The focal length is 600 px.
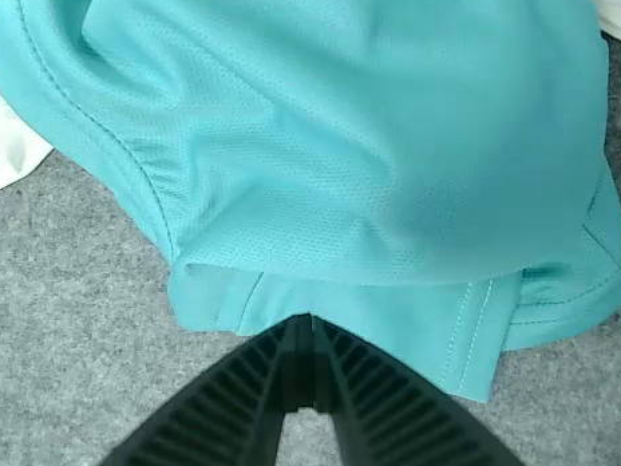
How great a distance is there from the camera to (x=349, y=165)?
0.531 feet

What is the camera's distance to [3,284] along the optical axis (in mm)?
253

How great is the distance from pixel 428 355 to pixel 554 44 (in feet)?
0.361

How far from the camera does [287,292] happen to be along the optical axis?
0.215 meters

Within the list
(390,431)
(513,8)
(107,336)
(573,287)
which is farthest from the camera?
(107,336)

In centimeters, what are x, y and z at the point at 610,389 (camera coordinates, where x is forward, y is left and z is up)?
(21.5, -11.0, -5.7)

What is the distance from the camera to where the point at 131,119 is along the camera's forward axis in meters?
0.187

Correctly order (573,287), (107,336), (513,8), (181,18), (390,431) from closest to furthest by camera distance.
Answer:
(390,431) < (181,18) < (513,8) < (573,287) < (107,336)

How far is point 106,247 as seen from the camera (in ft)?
0.800

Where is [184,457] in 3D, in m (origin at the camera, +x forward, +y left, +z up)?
(0.089, 0.018, -0.033)

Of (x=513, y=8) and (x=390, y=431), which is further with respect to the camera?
(x=513, y=8)

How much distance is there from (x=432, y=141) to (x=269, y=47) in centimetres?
4.9

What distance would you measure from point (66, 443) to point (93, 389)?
27 millimetres

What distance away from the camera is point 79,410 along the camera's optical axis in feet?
0.831

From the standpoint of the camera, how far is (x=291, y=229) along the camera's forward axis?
7.17 inches

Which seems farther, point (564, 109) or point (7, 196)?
point (7, 196)

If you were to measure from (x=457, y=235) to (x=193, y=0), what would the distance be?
0.094 metres

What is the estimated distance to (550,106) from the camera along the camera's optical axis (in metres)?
0.173

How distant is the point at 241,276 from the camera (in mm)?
214

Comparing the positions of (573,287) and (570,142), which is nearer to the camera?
(570,142)

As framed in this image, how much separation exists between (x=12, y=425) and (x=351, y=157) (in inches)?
7.65

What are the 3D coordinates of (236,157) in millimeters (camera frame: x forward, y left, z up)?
(189, 23, 24)

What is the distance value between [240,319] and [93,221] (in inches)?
2.82
